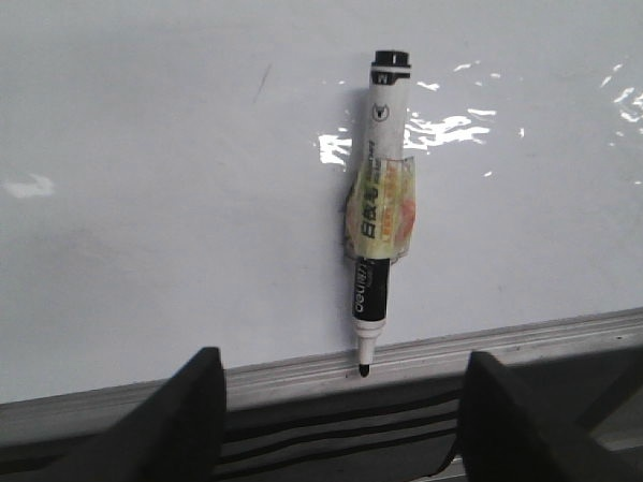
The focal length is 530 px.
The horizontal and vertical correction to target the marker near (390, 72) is 1.8cm to the right and 6.0cm up.
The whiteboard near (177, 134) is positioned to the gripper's left.
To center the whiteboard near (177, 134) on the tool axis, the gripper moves 6.5cm to the left and 3.5cm up.
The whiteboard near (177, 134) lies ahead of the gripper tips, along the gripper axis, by 11.8cm.
